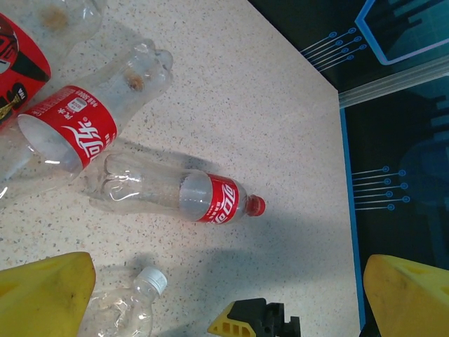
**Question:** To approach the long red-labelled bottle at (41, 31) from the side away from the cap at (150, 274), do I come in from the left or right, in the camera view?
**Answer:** Left

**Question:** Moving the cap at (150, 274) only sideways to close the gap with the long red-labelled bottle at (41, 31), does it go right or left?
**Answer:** Left

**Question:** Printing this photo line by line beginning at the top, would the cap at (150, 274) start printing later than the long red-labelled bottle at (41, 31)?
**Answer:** Yes

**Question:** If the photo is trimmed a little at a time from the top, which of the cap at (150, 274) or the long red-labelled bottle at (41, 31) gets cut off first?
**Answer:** The long red-labelled bottle

